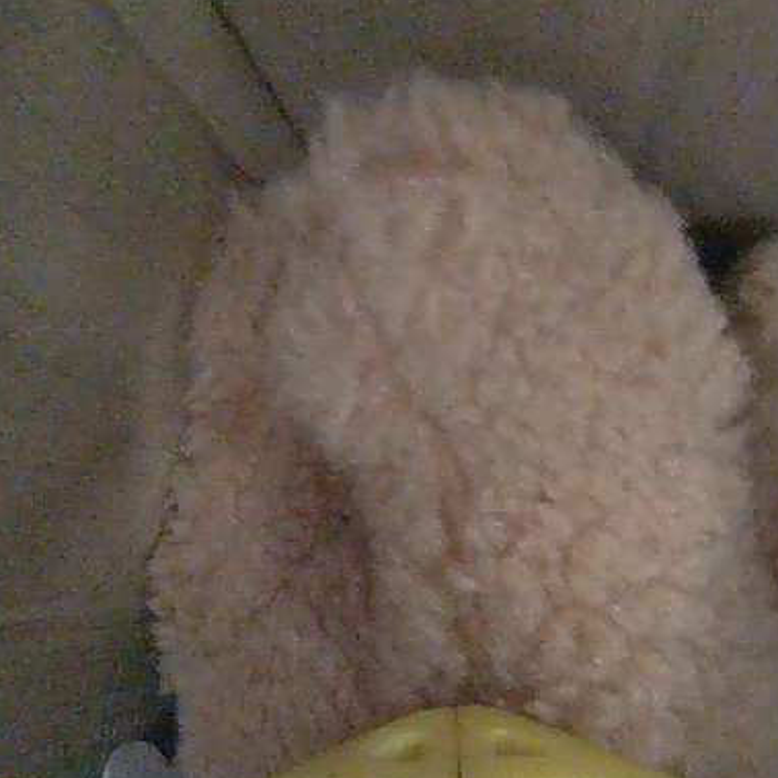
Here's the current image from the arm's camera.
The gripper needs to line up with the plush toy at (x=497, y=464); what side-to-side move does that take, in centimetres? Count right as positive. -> 0.5
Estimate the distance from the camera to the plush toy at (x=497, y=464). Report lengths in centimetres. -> 9.3
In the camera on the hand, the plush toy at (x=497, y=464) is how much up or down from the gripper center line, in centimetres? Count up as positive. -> 3.0
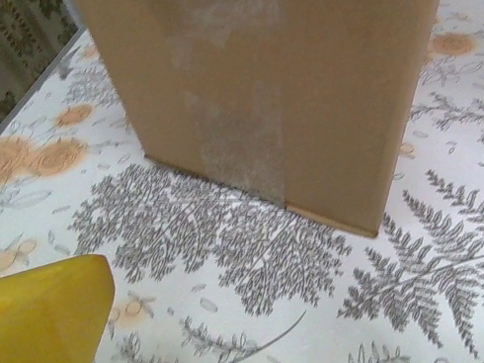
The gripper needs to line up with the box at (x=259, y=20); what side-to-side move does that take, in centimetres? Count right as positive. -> -1.3
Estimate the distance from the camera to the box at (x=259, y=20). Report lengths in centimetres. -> 12.0
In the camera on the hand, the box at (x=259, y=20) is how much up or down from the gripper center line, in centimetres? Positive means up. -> 5.0
